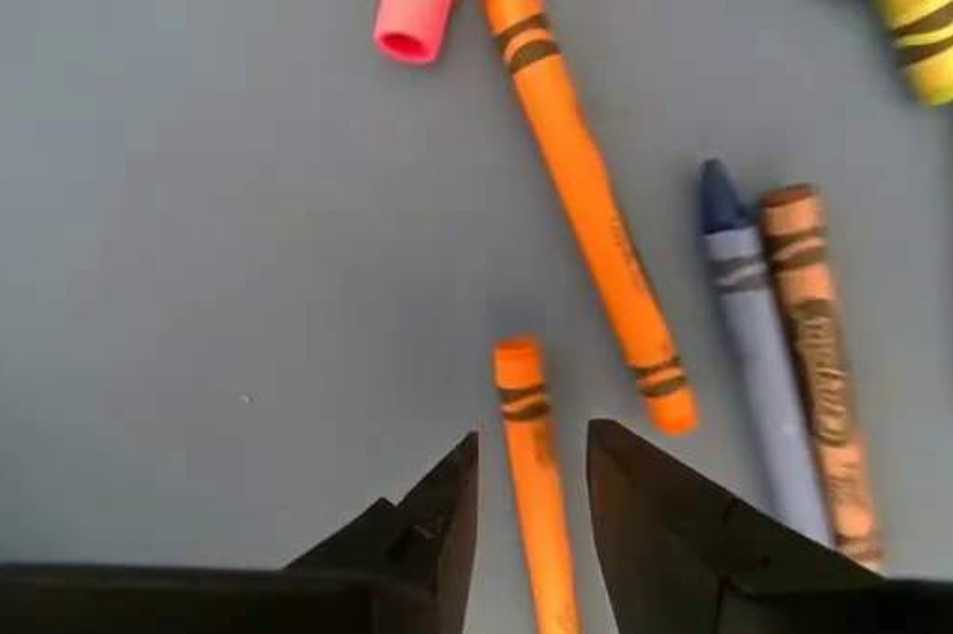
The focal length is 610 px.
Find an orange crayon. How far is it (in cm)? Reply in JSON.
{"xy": [516, 355], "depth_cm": 10.8}
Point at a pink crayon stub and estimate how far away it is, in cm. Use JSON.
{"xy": [408, 30], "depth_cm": 9.1}
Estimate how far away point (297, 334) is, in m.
0.11
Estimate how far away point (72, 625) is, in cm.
3.6
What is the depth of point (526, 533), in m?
0.12
